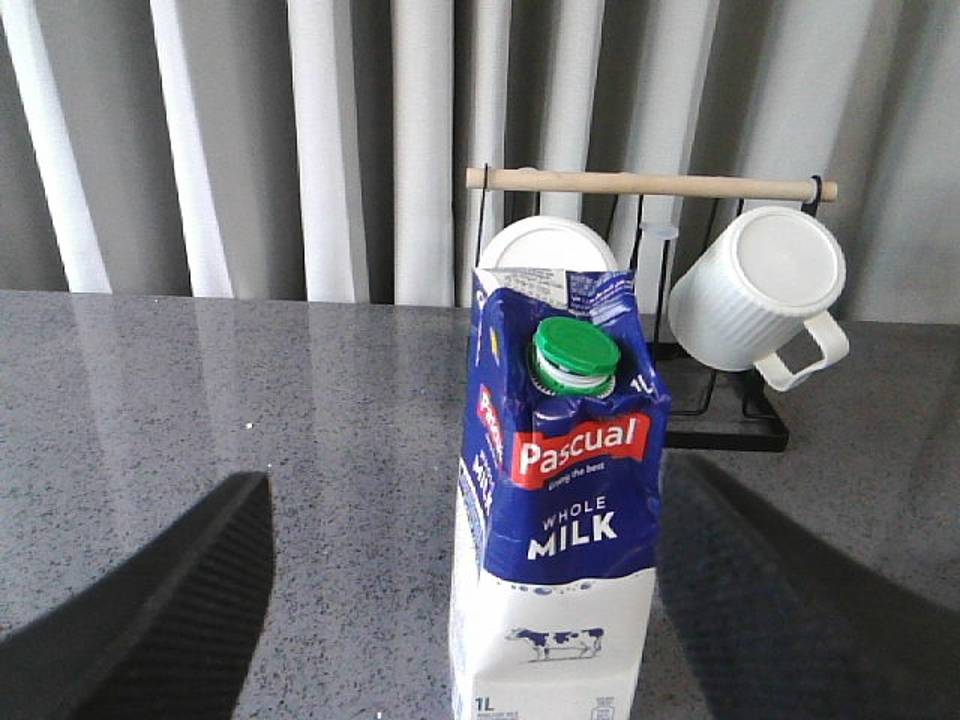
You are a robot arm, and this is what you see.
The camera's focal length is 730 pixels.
Would you mind estimating how wide the cup at (768, 278) is (cm)? 11.3 cm
please estimate depth for the cup at (768, 278)
Measure in cm. 43.8 cm
